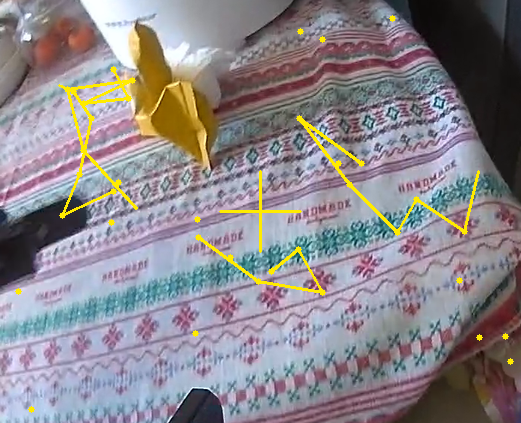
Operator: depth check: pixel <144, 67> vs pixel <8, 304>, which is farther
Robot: pixel <8, 304>
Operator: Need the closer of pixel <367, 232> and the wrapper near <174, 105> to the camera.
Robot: pixel <367, 232>
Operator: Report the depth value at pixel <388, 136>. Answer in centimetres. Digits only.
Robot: 30.1
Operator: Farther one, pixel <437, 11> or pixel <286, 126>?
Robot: pixel <437, 11>
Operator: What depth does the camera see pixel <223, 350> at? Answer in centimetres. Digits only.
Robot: 25.3
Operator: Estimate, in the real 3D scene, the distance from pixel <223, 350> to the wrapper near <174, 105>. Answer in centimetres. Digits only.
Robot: 16.6
